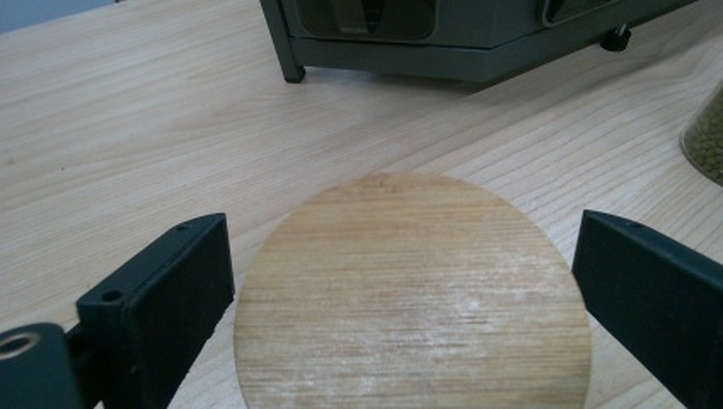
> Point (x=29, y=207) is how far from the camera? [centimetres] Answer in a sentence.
The range from the camera to point (x=29, y=207) is 22.4 centimetres.
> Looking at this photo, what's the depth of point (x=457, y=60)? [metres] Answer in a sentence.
Point (x=457, y=60) sits 0.226 metres from the camera.
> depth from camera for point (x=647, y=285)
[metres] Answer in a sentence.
The distance from the camera to point (x=647, y=285) is 0.076 metres.
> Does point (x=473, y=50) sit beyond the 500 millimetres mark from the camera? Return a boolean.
False
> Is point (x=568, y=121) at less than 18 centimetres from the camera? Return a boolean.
False
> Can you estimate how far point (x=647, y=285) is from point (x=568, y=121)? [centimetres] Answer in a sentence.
A string stretched from point (x=568, y=121) to point (x=647, y=285) would measure 17.7 centimetres.
